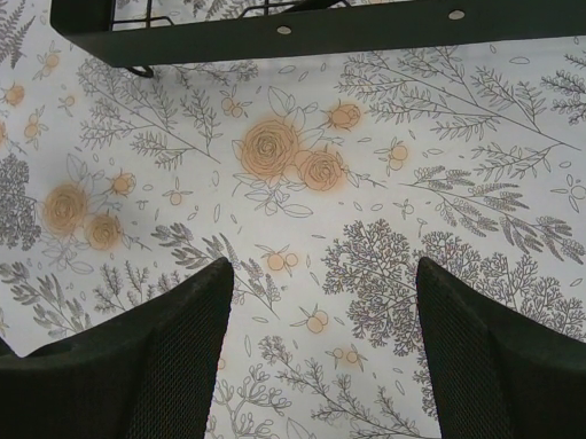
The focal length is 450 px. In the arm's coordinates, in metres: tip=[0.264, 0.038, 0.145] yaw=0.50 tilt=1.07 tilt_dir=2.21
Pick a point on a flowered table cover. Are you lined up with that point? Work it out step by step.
Flowered table cover: at (522, 164)
Spot straight below the gripper: (377, 279)
Offset right in the picture ≈ 0.088 m
Offset up in the picture ≈ 0.067 m
Picture right, in the arm's axes = (cos(yaw), sin(yaw)) = (cos(0.50), sin(0.50)) = (0.878, 0.479)
Picture up, in the arm's axes = (-sin(yaw), cos(yaw)) = (-0.479, 0.878)
Move = offset right × picture right + offset up × picture up = 0.088 × (0.878, 0.479) + 0.067 × (-0.479, 0.878) = (0.045, 0.101) m
Goal = tip + move = (0.264, 0.038) + (0.045, 0.101) = (0.309, 0.139) m
Distance to move = √(0.045² + 0.101²) = 0.111 m
Lined up (within 0.02 m)? 0.111 ≥ 0.02, so no
